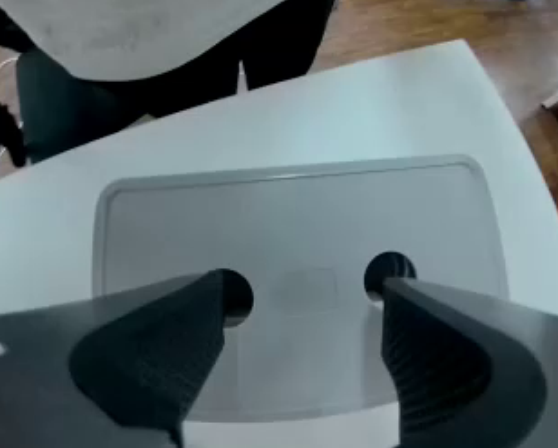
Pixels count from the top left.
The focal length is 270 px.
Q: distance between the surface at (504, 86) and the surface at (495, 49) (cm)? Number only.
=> 21.0
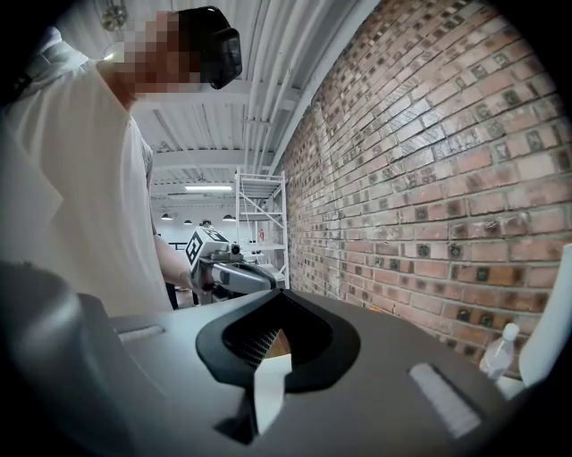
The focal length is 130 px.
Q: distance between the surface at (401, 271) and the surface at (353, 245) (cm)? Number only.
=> 26.1
